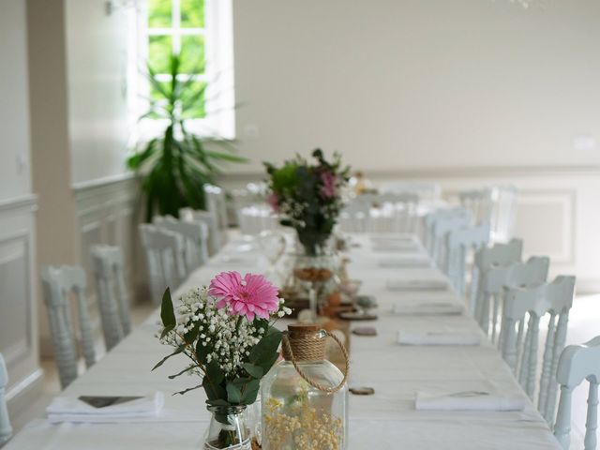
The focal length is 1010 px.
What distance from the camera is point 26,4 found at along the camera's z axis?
602 cm

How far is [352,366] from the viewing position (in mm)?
2762

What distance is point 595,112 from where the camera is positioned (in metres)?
8.43

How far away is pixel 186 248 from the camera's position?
5.28m

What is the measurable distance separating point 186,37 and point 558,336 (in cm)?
620

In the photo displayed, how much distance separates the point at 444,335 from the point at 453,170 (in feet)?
18.3

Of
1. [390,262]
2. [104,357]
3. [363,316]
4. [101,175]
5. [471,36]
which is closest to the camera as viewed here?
[104,357]

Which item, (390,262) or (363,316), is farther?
(390,262)

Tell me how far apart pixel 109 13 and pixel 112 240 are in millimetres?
1666

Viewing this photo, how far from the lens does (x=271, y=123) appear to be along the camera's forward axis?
27.7 ft

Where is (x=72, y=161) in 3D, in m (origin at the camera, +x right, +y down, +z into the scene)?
(-1.41, -0.39, 6.24)

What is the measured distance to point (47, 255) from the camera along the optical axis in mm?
6312

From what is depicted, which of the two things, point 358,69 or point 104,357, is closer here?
point 104,357

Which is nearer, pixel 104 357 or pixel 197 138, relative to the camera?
pixel 104 357

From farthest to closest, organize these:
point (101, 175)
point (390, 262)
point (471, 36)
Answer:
1. point (471, 36)
2. point (101, 175)
3. point (390, 262)

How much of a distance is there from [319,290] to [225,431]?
1887 mm

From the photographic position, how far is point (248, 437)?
1.76m

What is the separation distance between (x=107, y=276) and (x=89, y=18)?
132 inches

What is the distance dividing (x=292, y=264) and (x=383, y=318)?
1.52ft

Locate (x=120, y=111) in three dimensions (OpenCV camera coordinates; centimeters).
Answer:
(-139, -88, 782)

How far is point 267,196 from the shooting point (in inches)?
169

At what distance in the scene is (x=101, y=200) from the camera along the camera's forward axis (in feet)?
23.1

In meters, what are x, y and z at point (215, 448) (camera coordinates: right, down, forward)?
(-0.15, 0.38, 1.73)
